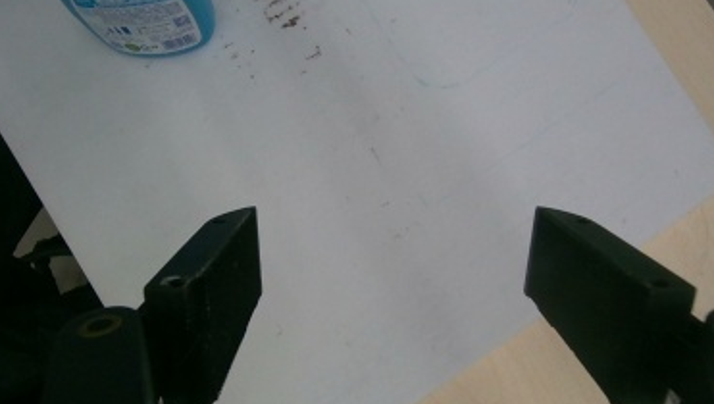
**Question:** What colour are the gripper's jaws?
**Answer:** Black

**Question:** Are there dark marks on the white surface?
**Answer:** Yes, there are several small dark marks on the white surface.

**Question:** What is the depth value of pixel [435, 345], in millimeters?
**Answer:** 320 mm

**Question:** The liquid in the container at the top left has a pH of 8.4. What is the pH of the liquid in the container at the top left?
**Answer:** The liquid has a pH of 8.4.

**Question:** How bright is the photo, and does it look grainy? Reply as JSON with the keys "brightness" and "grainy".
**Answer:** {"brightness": "somewhat dim", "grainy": true}

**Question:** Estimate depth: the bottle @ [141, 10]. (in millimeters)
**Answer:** 271 mm

